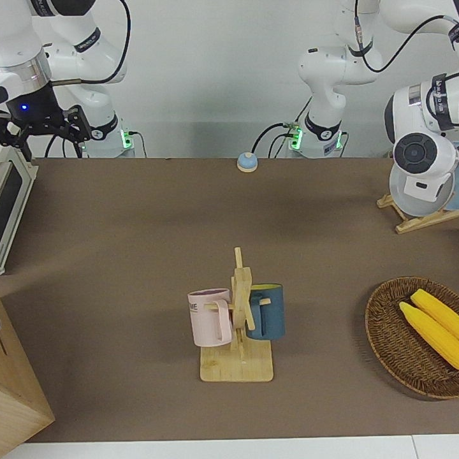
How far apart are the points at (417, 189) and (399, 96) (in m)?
0.209
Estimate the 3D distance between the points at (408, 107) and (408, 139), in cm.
7.0
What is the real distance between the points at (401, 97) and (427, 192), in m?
0.214
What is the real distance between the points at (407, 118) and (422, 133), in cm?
4.8
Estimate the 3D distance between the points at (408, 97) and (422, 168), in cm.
13.8
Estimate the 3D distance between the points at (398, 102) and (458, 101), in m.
0.096
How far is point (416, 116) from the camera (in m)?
0.697
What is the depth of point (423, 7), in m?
0.721
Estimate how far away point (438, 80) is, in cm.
69.5
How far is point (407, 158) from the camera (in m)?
0.696
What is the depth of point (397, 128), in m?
0.721
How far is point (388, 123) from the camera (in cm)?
75.2
